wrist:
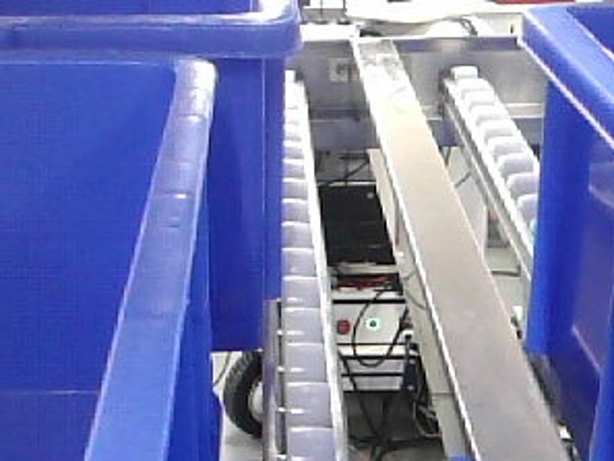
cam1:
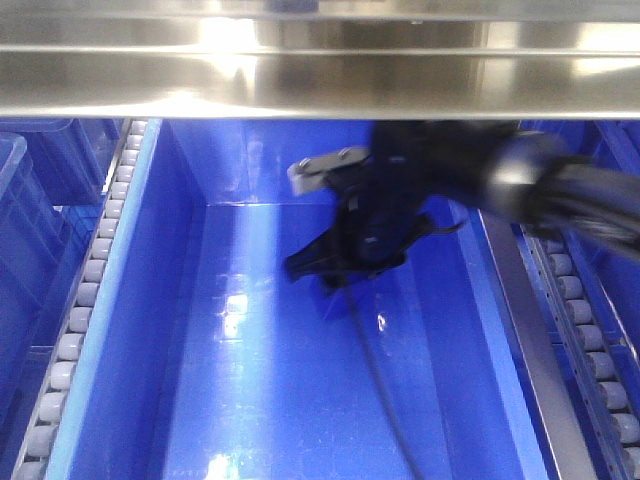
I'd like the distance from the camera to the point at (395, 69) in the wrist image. 35.0in.
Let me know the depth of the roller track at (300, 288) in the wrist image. 23.2in.
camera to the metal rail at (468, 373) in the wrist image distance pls 16.1in.
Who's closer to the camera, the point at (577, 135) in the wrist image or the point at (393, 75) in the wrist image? The point at (577, 135) in the wrist image.
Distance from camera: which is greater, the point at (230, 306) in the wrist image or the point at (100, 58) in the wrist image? The point at (230, 306) in the wrist image.
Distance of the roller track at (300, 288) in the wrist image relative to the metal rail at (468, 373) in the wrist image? 7.6in.
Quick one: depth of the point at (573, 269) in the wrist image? 17.1in.
